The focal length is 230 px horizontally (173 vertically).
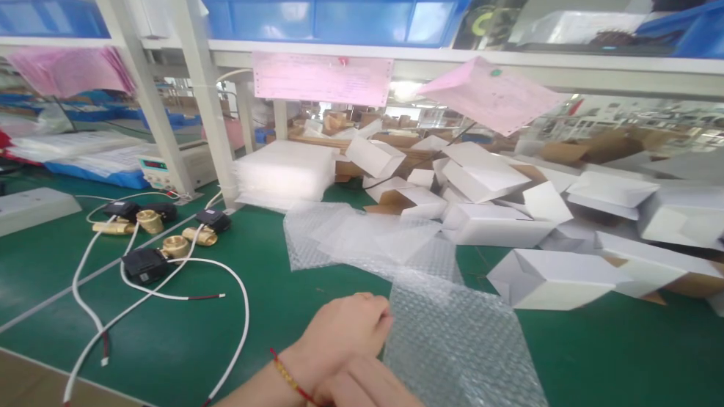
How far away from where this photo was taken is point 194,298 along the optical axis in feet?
1.141

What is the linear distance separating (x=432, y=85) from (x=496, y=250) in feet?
1.640

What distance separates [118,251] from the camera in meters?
0.443

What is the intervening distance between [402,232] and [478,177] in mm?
233

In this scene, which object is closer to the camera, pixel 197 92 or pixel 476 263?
pixel 197 92

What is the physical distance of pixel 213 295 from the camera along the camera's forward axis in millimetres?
357

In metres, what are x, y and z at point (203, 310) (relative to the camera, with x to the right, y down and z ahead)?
(-0.240, 0.215, 0.337)

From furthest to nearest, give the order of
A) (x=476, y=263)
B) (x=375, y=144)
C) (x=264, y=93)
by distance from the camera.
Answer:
(x=375, y=144) > (x=476, y=263) > (x=264, y=93)

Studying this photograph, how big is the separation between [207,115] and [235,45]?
169 millimetres

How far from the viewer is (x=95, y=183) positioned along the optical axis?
632 millimetres

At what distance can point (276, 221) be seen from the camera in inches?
22.07

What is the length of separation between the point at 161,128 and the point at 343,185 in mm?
550

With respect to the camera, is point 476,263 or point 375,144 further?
point 375,144

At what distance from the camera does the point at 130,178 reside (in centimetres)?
59.3

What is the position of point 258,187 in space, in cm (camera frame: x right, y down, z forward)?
(-25.8, -5.3, 55.0)

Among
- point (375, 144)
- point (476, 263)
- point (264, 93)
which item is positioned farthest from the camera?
point (375, 144)

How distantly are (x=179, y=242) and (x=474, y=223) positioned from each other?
57.7cm

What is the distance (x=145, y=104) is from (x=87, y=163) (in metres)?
0.393

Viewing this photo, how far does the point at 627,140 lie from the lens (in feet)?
2.748

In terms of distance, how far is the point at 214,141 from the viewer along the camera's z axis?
45.8cm

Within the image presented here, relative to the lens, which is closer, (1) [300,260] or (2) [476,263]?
(1) [300,260]

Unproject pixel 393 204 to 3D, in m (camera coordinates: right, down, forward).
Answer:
(0.088, 0.001, 0.690)

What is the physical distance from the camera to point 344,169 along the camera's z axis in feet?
2.874
